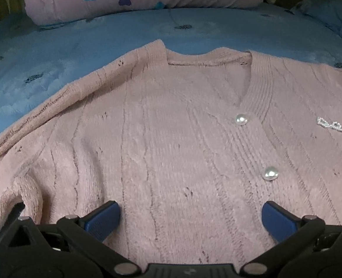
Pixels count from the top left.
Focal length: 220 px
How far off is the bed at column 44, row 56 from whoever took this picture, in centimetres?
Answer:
The camera is 43.6 centimetres from the bed at column 44, row 56.
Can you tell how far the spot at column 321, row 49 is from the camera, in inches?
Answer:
15.9 inches from the camera.
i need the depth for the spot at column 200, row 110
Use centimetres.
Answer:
22.6 centimetres from the camera.
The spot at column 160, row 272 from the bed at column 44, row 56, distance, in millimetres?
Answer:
roughly 538 millimetres
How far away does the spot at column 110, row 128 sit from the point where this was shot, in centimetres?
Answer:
It's 21.4 centimetres away.
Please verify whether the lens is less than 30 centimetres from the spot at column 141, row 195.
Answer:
yes
